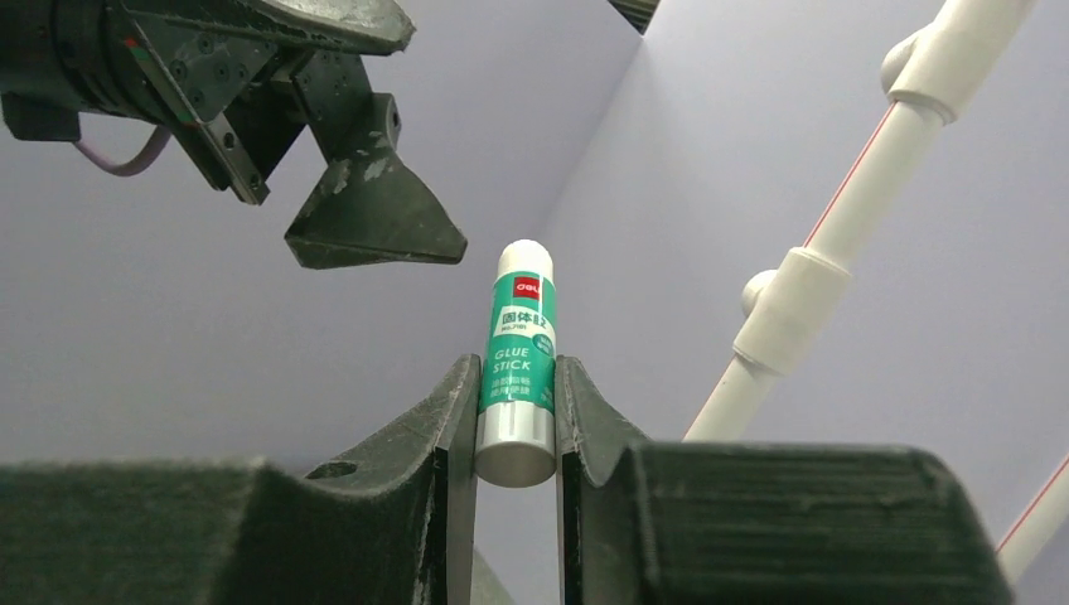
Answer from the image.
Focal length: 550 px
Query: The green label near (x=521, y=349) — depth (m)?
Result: I'd say 0.141 meters.
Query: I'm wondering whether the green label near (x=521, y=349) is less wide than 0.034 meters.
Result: Yes.
